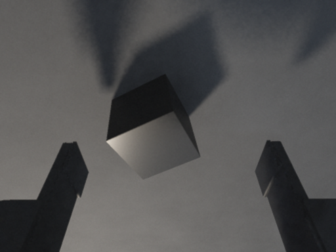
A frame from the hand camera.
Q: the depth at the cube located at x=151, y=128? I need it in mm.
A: 99 millimeters
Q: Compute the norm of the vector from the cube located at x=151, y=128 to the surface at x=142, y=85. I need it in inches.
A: 1.2 inches
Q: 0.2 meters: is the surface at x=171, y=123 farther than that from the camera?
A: No
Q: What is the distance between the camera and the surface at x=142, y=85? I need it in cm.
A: 12.1 centimeters
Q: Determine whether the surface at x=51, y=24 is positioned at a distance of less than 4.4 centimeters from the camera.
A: No
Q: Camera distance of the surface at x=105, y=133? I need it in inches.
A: 5.5 inches
